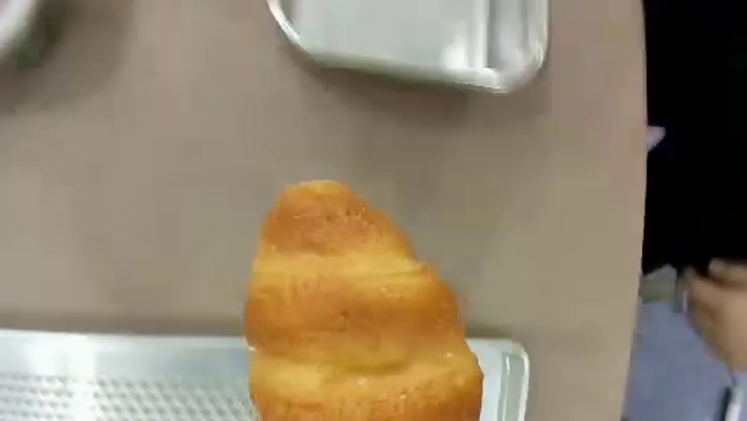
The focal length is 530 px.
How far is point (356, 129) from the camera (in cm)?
26.8
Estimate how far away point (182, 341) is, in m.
0.257
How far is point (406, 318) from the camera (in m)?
0.100
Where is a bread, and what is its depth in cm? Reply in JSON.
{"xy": [365, 375], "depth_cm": 9.9}
